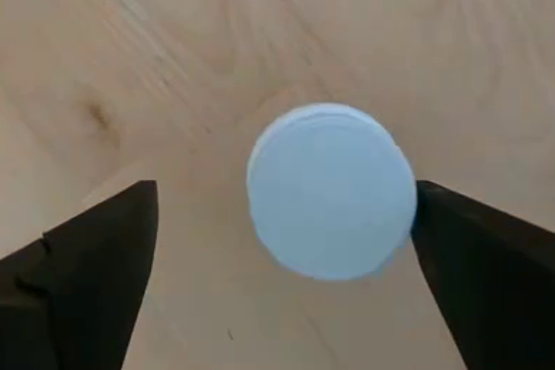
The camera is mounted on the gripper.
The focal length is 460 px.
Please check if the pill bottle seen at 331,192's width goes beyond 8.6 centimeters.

no

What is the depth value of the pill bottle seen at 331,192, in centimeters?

roughly 9.7 centimeters

